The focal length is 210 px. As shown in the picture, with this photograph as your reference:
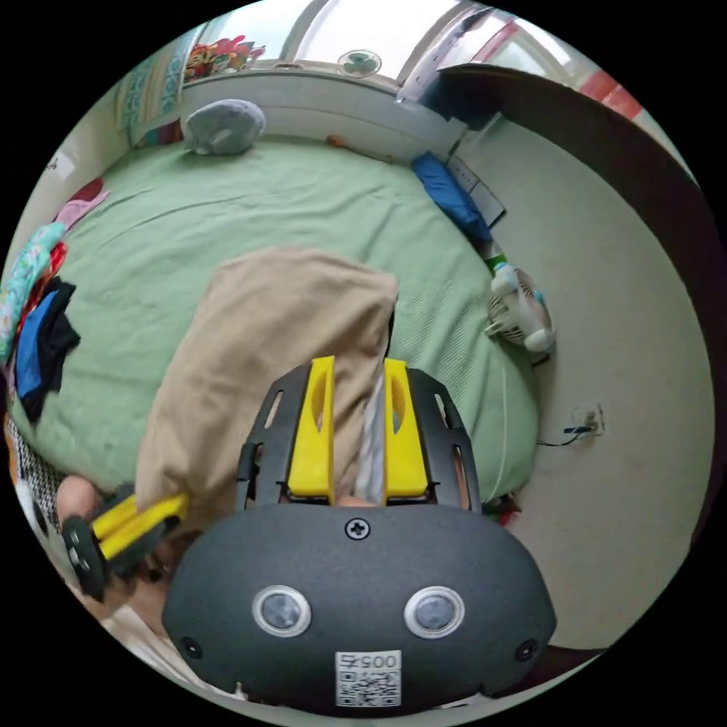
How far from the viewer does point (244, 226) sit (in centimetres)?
39.4

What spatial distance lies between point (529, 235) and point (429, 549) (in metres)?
0.984

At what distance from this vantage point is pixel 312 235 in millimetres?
448

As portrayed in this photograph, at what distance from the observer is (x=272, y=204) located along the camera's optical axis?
461 millimetres

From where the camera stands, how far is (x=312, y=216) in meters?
0.475

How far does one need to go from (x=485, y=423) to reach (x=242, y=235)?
0.698 meters

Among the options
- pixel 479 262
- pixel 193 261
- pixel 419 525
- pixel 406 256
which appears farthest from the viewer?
pixel 479 262

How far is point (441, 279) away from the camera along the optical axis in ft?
1.734

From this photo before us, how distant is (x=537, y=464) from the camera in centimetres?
51.3

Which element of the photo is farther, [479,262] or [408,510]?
[479,262]

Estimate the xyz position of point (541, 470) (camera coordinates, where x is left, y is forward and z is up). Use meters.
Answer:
(-0.585, 0.502, -0.339)

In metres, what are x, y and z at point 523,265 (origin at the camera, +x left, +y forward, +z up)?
(-0.619, 0.625, 0.398)

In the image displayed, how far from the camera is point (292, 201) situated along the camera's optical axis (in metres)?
0.485

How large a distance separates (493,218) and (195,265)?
1110 mm

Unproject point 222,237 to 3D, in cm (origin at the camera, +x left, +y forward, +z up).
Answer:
(32.8, 36.6, 30.1)

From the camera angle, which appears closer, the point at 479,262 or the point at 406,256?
the point at 406,256

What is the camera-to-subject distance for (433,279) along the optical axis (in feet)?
1.701

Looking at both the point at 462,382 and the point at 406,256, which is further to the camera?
the point at 406,256

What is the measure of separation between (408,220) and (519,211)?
0.503 meters

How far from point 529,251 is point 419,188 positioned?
58.1 cm

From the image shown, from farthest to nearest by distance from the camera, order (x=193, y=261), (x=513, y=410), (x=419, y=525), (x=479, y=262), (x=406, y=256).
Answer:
(x=479, y=262) → (x=406, y=256) → (x=513, y=410) → (x=193, y=261) → (x=419, y=525)

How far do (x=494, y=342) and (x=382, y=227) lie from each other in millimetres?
460

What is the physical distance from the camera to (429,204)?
726 mm
